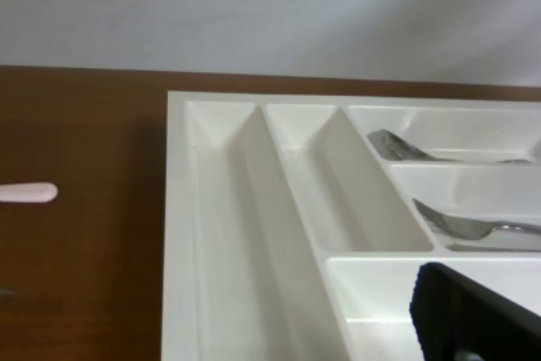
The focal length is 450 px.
If the camera wanted to lean toward the fork at pixel (466, 228), which way would it lean, left or right?
right
For the quickest grab of the thin metal utensil at pixel (394, 149), should the gripper parked at the left or right edge of the picture be used?
right
After mirroring the image left-to-right, is the thin metal utensil at pixel (394, 149) on the left or right side?
left
